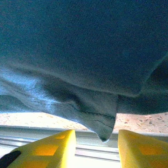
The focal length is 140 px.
Based on the hand-eye camera, up or down to aim at the blue shirt near (87, 70)?
up
How far does the blue shirt near (87, 70) sit to either side of the jaws? Measure in inches. Count right as positive.
-0.2
